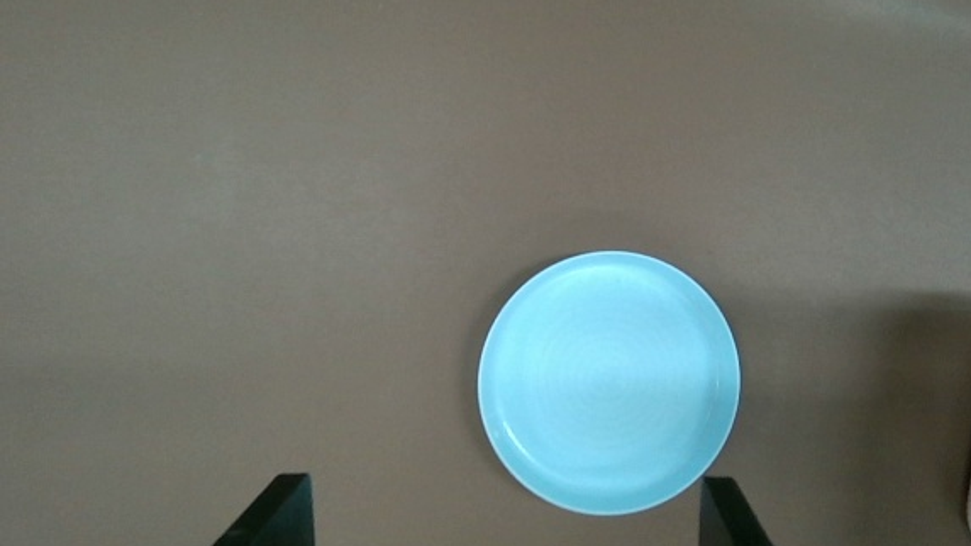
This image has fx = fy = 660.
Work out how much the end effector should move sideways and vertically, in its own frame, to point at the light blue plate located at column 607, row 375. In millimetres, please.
53 to the right, then 45 down
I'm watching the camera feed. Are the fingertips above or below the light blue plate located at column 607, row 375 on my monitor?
below
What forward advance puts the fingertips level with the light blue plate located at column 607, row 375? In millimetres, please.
309
